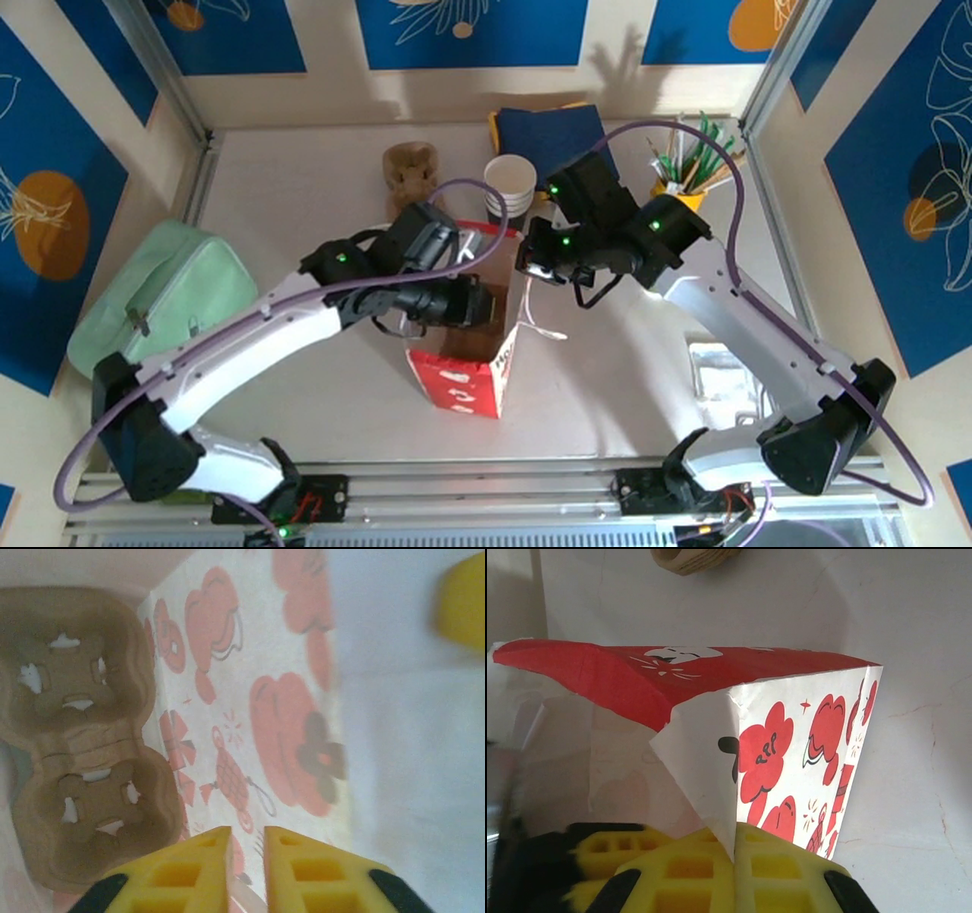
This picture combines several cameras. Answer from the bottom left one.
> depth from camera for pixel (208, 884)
Estimated at 2.4 in.
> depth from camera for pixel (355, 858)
Estimated at 2.7 in.
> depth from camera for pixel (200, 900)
Estimated at 2.2 in.
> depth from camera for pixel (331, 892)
Estimated at 2.3 in.
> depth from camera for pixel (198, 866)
Estimated at 2.8 in.
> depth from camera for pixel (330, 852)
Estimated at 2.8 in.
